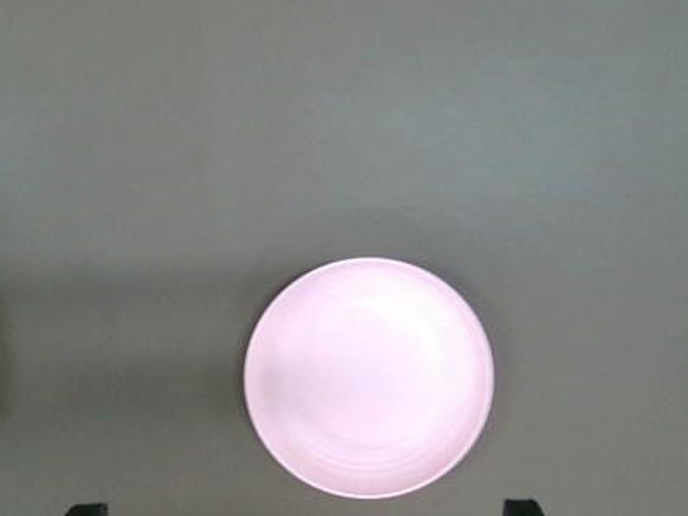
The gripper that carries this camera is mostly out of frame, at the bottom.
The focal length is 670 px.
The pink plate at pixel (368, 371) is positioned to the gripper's right.
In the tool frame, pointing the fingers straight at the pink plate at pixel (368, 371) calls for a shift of 2.9 centimeters to the right and 6.8 centimeters down.
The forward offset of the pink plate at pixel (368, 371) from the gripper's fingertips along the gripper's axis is 38.1 centimeters.
